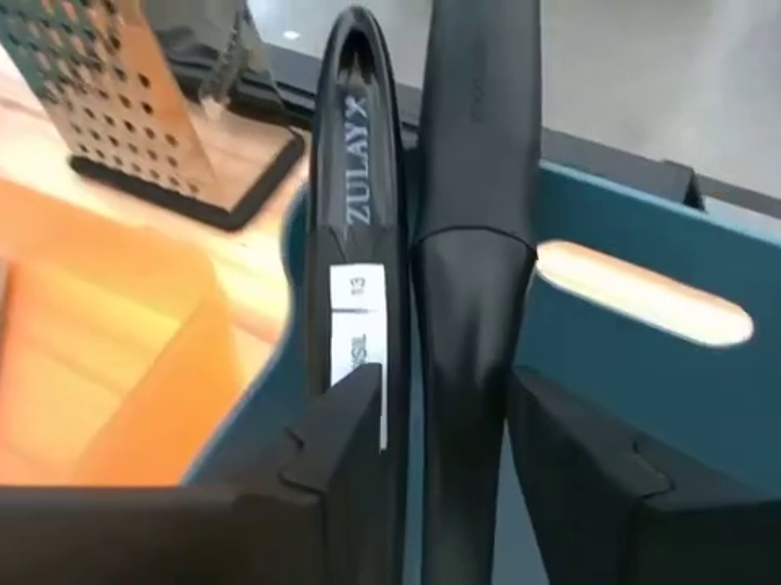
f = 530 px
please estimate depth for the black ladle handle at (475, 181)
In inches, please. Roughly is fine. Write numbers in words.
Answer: five inches
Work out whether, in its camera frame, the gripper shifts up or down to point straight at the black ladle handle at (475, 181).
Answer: up
